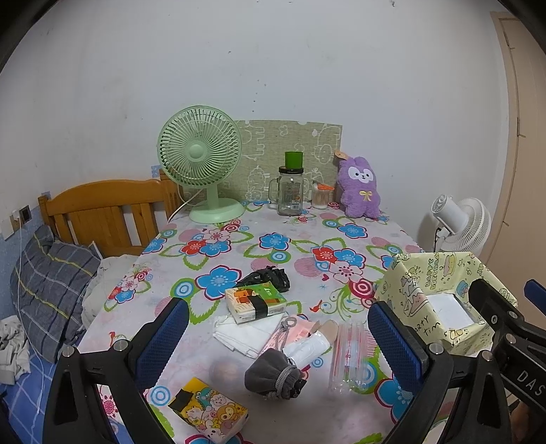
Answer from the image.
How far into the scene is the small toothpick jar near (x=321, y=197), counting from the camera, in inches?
27.2 in.
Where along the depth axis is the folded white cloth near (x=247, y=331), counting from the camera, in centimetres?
24.7 cm.
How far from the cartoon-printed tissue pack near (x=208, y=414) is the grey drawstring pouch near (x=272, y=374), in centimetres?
8.1 cm.
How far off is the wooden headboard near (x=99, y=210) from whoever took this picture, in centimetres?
71.4 cm.
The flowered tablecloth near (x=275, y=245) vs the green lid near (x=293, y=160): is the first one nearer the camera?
Yes.
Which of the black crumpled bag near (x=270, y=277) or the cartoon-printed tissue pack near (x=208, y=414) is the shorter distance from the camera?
The cartoon-printed tissue pack.
